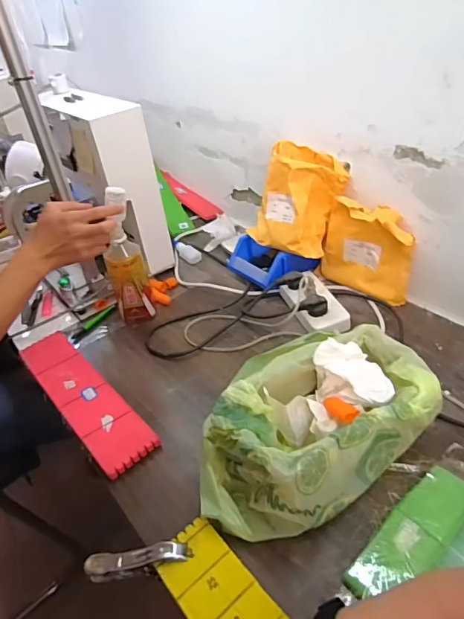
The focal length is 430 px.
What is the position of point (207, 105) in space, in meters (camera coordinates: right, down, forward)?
(-0.059, -0.485, 1.009)

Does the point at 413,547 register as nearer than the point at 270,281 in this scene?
Yes

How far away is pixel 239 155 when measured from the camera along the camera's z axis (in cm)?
98.6

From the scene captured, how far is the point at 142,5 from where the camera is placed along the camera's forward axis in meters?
1.02

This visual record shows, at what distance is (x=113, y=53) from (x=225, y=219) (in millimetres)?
619

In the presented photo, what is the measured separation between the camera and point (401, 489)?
50.6 centimetres

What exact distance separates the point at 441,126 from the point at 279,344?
40.6 cm

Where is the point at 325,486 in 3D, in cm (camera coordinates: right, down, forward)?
(9.9, 18.8, 45.2)

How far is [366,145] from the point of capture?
71.1 cm

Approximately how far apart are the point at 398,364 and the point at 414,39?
0.45 metres

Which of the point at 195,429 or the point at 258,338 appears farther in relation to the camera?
the point at 258,338

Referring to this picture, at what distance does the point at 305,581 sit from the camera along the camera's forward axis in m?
0.45

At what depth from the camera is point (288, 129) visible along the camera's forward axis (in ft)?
2.79

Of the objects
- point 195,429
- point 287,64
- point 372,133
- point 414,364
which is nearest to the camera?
point 414,364

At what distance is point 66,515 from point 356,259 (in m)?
0.88

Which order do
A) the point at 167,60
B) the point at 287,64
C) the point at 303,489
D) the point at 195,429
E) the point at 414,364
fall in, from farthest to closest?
the point at 167,60 > the point at 287,64 > the point at 195,429 > the point at 414,364 > the point at 303,489

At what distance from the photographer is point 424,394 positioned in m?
0.50

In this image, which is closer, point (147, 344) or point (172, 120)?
point (147, 344)

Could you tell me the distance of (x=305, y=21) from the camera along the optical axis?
0.72 m

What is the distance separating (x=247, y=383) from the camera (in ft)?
1.65

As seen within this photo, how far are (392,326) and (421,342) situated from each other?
51 mm

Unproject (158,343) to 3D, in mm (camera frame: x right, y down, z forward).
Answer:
(-133, 61, 764)

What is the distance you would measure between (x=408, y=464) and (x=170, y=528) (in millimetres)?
300
